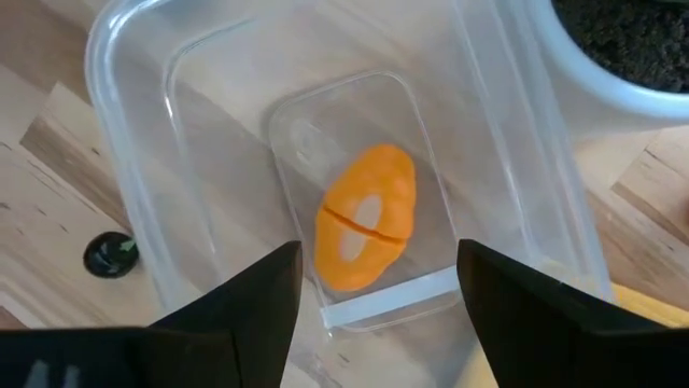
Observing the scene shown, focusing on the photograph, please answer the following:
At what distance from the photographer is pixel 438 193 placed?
0.580 feet

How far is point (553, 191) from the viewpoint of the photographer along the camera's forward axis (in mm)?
172

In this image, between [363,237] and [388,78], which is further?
[388,78]

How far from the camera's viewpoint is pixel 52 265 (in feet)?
0.66

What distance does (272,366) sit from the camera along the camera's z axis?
7.9cm

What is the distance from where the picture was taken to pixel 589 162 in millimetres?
169

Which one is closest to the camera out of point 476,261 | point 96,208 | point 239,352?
point 239,352

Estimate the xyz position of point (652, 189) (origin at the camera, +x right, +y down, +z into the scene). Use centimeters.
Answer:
(14.6, -0.3, 16.8)

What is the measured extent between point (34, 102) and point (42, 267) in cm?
9.5

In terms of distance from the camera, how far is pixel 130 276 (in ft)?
0.64

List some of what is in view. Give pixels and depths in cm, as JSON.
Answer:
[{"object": "white plant pot", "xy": [623, 54], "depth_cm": 10.3}, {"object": "tupperware", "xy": [517, 205], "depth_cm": 17.4}]

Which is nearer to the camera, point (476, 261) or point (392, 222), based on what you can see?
point (476, 261)

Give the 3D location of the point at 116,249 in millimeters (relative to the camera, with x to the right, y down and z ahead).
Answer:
(-123, 29, 181)

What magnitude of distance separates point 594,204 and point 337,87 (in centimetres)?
14.0

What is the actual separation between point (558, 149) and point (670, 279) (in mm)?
85

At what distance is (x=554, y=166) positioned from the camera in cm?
17.1

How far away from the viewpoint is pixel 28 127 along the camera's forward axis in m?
0.20

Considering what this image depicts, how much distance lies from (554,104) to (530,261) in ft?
0.26
